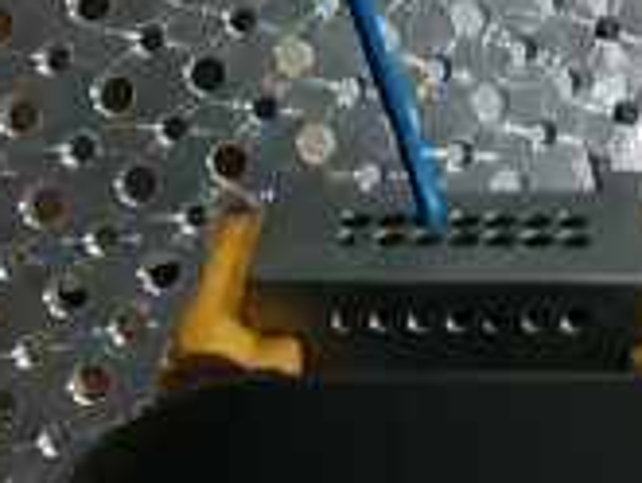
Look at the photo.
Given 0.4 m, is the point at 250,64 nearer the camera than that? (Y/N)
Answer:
Y
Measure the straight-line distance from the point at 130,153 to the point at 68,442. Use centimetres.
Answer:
6.8
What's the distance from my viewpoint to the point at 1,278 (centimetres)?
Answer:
27.5
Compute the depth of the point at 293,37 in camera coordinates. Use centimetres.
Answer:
27.0
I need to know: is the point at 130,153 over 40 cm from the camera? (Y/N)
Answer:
N
